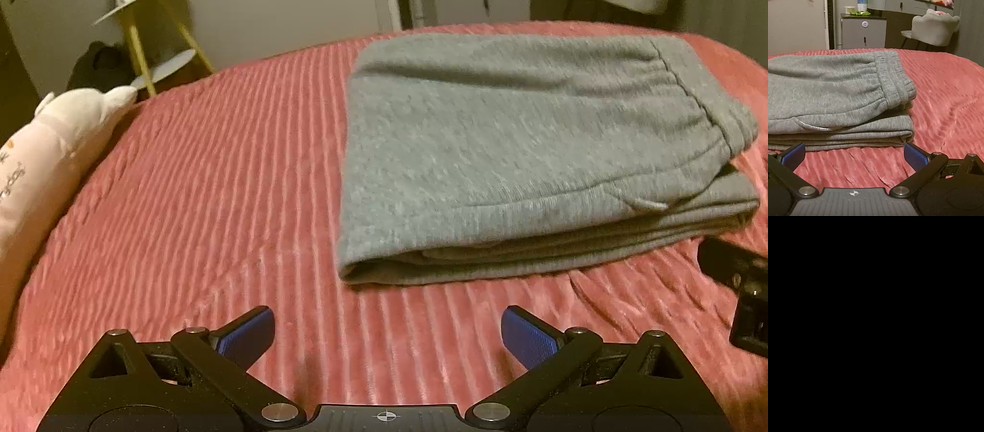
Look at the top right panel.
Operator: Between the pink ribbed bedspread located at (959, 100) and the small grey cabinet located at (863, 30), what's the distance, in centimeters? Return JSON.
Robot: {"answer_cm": 119.1}
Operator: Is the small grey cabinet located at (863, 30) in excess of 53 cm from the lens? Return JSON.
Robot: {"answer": true}
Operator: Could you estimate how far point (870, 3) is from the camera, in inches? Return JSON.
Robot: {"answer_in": 52.4}
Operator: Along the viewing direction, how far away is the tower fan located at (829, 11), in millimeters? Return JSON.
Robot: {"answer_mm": 1255}
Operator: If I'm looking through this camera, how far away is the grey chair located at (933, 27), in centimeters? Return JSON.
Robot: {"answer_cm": 120.1}
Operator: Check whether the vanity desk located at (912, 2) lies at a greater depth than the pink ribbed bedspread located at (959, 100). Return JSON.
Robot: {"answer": true}
